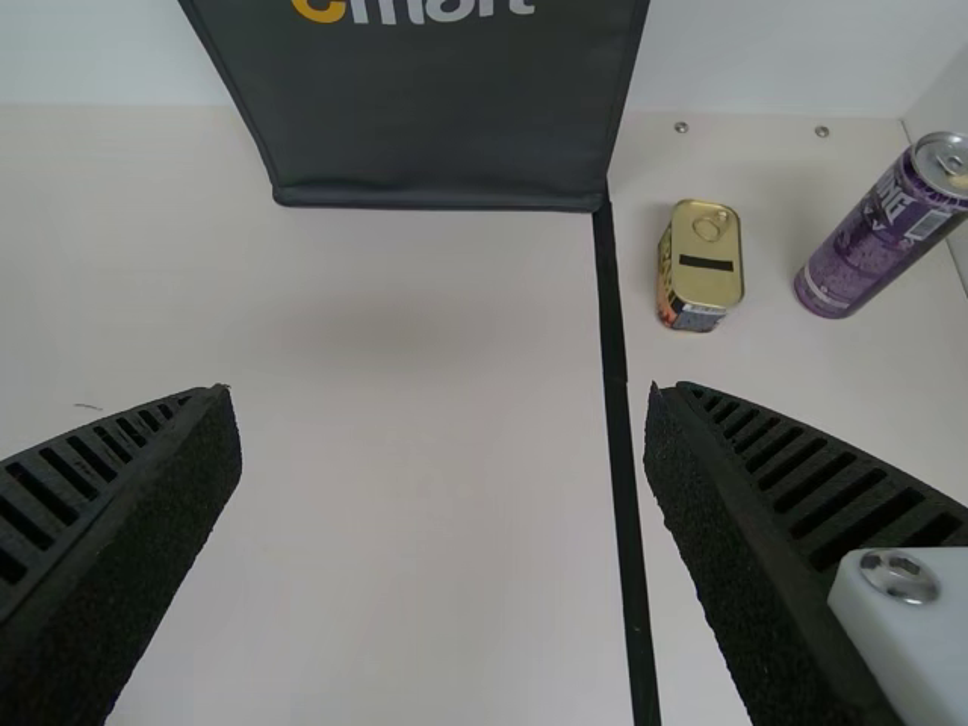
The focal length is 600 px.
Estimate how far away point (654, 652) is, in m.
0.389
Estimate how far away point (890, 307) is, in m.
0.504
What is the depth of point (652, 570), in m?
0.411
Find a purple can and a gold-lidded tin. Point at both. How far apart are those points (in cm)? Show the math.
Purple can: pixel (915, 204), depth ~ 37.4 cm
Gold-lidded tin: pixel (701, 248), depth ~ 46.8 cm
Gap in the image plane ~ 10.4 cm
Depth gap = 46.8 - 37.4 = 9.4 cm
Straight-line distance = sqrt(gap in the image plane**2 + depth gap**2) = sqrt(10.4**2 + 9.4**2) = 14.0 cm
